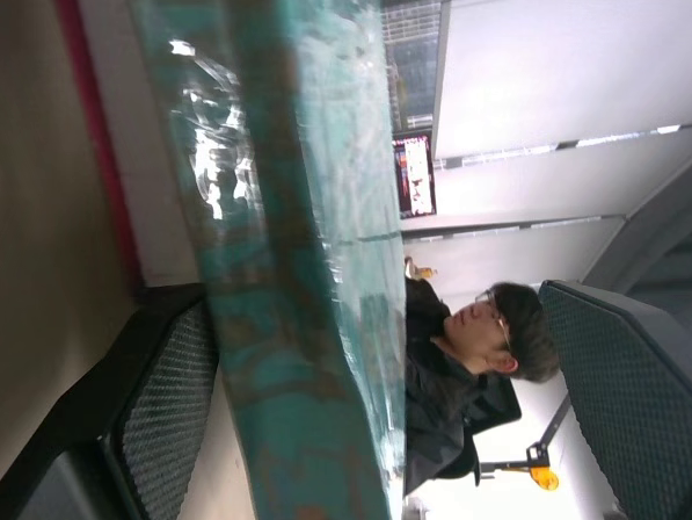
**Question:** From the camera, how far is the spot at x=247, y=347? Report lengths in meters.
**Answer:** Roughly 0.080 m.

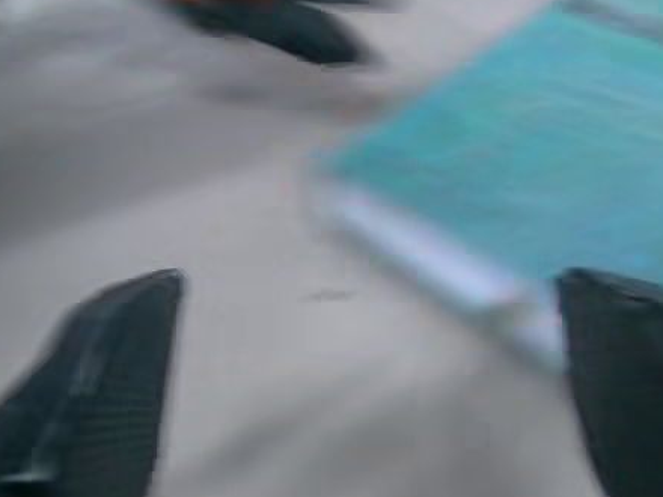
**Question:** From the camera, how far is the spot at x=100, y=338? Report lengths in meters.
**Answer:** Roughly 0.071 m.

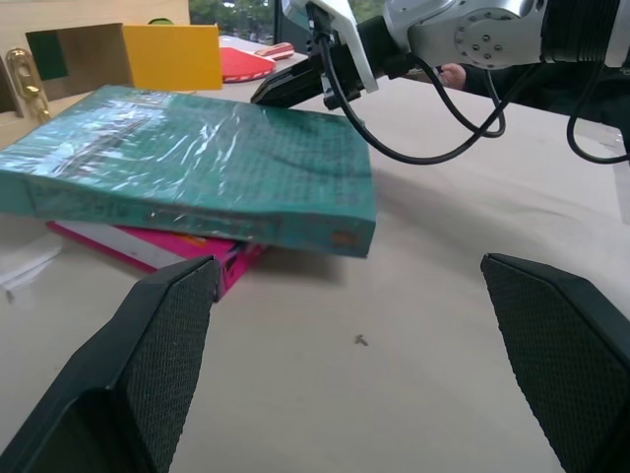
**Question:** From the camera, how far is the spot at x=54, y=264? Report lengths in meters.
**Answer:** Roughly 0.255 m.

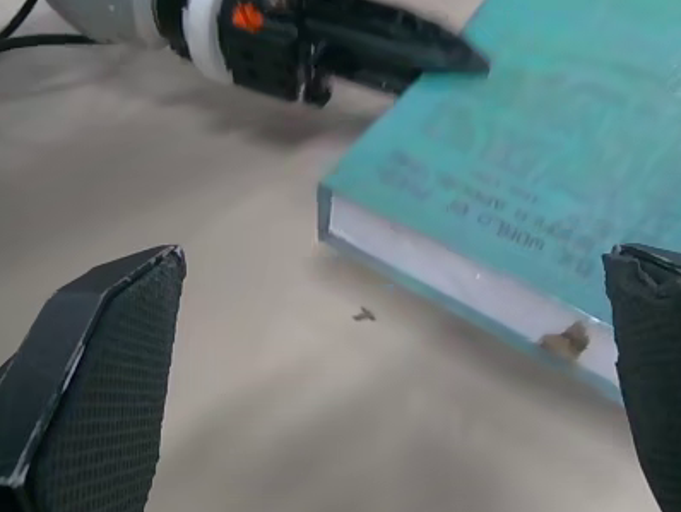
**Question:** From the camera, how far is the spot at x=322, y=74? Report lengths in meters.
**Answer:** Roughly 0.280 m.

